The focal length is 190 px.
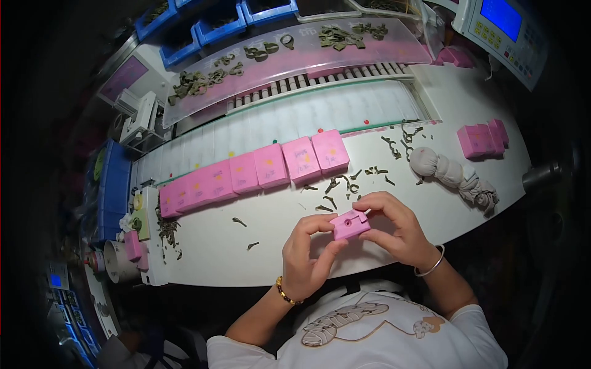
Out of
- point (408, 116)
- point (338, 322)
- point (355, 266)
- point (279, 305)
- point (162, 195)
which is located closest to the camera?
point (338, 322)

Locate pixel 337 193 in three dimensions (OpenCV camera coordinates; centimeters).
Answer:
(7.1, 1.5, 33.5)

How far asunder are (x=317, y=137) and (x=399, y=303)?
1.057 feet

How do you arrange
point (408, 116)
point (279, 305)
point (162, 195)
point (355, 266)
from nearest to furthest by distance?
point (279, 305)
point (355, 266)
point (408, 116)
point (162, 195)

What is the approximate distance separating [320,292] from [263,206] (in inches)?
9.55

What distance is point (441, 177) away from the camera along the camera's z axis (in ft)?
0.915

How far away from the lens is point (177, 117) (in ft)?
1.096

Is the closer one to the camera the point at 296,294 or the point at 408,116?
the point at 296,294

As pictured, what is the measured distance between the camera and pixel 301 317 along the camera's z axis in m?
0.366

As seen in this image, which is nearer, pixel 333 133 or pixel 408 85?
pixel 333 133

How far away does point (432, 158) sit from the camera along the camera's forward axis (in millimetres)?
277

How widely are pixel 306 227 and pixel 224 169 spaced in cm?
21.4

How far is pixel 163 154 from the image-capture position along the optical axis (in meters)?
0.428

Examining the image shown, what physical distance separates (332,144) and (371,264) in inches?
8.88

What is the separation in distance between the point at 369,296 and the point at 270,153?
12.96 inches

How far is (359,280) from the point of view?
1.240ft

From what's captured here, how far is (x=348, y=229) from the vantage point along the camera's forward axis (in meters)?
0.250

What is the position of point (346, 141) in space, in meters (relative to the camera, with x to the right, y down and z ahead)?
(0.096, -0.085, 0.356)

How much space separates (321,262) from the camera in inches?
9.54

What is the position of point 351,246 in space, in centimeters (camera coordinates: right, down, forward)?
(9.5, 10.7, 31.0)

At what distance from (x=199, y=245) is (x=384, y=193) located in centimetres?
37.7

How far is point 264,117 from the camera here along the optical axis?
389 mm

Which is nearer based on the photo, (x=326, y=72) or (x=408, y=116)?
(x=408, y=116)
